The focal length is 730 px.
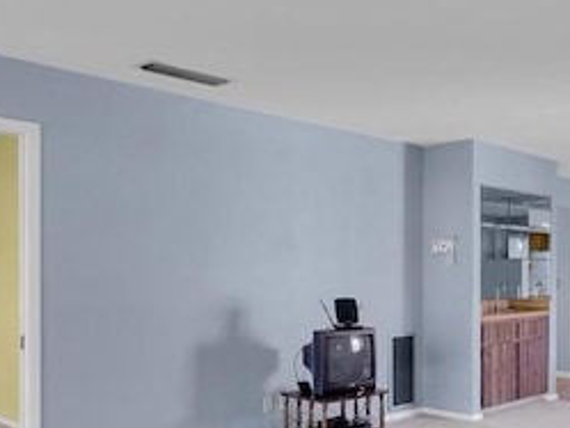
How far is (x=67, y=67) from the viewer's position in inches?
175

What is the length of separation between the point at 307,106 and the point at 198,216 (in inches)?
42.7

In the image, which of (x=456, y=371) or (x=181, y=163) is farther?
(x=456, y=371)

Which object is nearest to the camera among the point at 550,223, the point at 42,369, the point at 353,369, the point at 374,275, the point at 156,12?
the point at 156,12

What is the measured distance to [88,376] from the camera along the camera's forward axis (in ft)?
14.5

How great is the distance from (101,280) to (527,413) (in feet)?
13.2

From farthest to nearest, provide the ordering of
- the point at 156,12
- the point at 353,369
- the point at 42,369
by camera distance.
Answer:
1. the point at 353,369
2. the point at 42,369
3. the point at 156,12

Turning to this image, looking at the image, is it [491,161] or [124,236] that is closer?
[124,236]

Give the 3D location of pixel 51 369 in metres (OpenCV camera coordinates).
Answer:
(-1.31, 0.90, 4.28)

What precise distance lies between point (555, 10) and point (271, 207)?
2770 mm

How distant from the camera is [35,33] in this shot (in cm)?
381

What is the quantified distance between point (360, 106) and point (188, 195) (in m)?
1.33

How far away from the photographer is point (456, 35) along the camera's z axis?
3.56 metres

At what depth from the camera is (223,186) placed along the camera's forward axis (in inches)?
204

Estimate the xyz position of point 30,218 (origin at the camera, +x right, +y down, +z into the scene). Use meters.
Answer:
(-1.39, 0.04, 4.28)

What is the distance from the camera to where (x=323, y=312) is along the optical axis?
5.78 meters

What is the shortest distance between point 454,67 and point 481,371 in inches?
128

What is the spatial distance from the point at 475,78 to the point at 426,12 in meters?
1.16

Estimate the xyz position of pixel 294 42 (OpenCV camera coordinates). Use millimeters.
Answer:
(63, -849, 3766)

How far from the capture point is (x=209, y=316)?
5.05 metres

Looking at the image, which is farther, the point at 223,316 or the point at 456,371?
the point at 456,371

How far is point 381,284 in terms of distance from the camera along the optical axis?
6.26 meters

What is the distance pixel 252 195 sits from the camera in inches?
211
